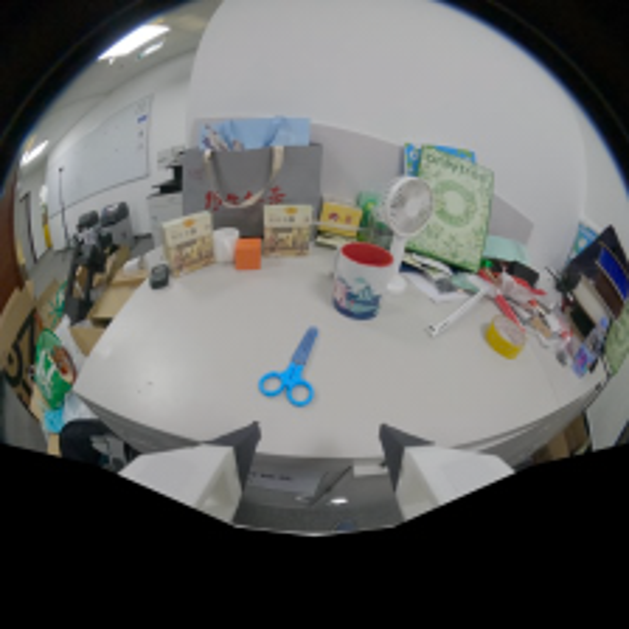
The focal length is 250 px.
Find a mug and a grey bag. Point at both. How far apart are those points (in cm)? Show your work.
Mug: pixel (363, 270), depth ≈ 32.2 cm
Grey bag: pixel (237, 186), depth ≈ 44.7 cm
Offset in the image plane ≈ 31.2 cm
Depth offset = 44.7 - 32.2 = 12.5 cm
Distance = √(offset in the image plane² + depth offset²) = √(31.2² + 12.5²) = 33.6 cm
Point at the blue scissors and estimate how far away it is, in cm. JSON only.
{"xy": [290, 377], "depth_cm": 27.9}
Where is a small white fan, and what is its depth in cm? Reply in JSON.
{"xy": [408, 203], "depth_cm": 35.3}
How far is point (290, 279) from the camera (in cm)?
45.4
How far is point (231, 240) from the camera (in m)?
0.45
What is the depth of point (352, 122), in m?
0.48
